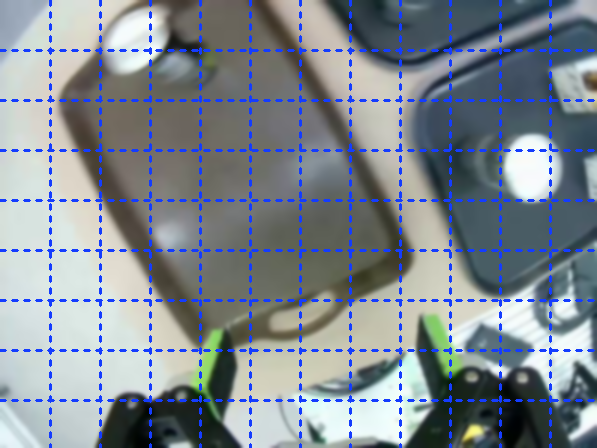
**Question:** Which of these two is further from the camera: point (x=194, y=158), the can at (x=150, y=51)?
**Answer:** Point (x=194, y=158).

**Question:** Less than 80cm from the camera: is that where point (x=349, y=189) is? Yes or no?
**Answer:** Yes.

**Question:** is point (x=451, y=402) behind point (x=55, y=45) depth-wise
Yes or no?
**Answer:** No.

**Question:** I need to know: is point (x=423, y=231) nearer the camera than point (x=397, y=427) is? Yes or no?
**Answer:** Yes.

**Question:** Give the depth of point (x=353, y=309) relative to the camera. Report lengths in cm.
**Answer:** 38.9cm.

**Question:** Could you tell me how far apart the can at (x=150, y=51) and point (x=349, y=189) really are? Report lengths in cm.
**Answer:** 22.9cm.

